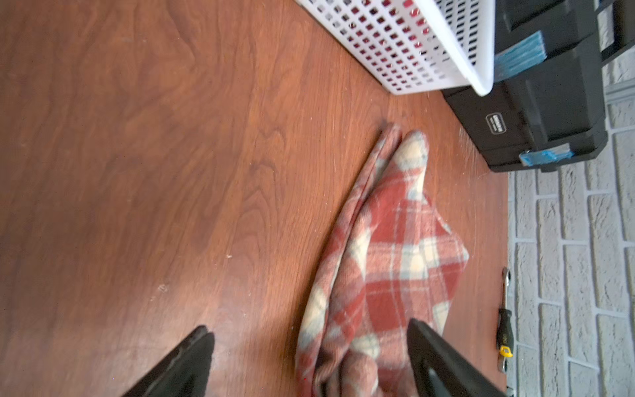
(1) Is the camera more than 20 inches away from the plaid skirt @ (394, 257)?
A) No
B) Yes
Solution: A)
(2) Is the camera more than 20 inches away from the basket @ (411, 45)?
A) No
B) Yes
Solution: A)
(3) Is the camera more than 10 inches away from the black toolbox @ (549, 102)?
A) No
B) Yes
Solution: B)
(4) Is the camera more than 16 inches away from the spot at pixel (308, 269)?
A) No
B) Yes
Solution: A)
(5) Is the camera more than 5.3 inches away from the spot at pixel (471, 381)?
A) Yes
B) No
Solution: B)
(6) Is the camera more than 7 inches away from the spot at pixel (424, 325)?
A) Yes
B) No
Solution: B)
